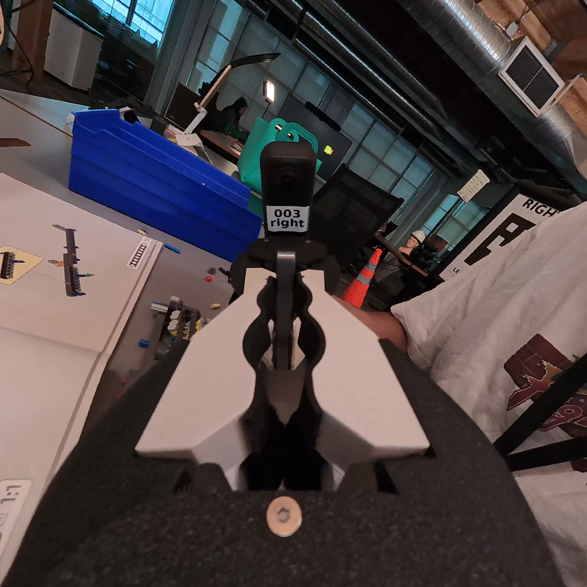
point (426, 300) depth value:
46.1 cm
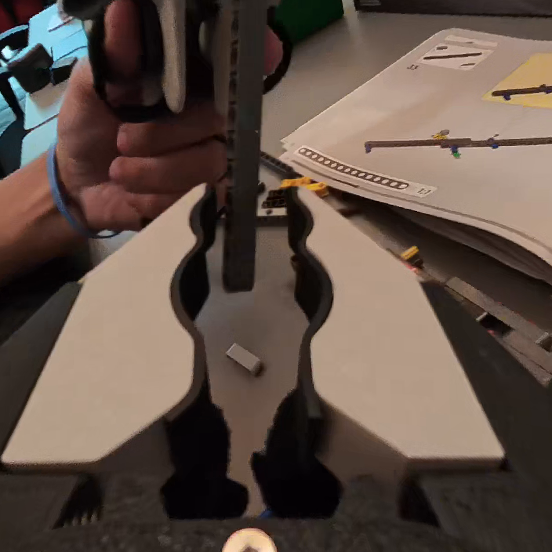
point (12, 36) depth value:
142.5 cm
